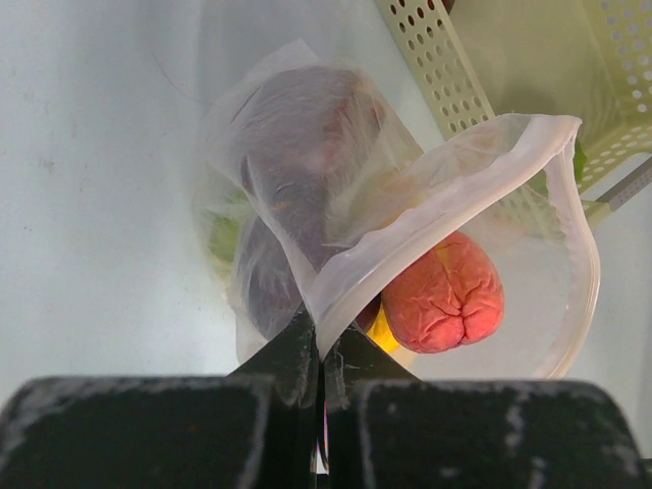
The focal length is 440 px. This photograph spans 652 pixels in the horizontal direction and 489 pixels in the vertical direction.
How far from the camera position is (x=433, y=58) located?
335mm

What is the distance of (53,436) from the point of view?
0.03 metres

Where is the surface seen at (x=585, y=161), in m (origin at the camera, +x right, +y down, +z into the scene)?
(0.240, -0.077, 0.401)

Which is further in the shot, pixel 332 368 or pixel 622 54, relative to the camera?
pixel 622 54

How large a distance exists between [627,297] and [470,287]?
37.9 cm

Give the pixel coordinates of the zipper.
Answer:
(475, 178)

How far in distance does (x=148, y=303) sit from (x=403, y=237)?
278 millimetres

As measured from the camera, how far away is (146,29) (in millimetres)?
312

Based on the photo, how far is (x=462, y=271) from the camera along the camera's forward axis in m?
0.21

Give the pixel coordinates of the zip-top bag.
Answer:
(230, 132)

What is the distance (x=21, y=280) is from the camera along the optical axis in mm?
306

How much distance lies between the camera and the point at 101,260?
12.60 inches

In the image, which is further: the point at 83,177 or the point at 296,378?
the point at 83,177

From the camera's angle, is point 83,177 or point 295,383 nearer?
point 295,383

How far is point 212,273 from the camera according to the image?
345 millimetres

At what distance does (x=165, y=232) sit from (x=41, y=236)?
0.08m

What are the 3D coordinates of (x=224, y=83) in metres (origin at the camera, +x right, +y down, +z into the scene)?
(-0.077, -0.122, 0.332)

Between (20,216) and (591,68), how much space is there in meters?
0.51

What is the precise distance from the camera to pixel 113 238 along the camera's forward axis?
1.053 ft
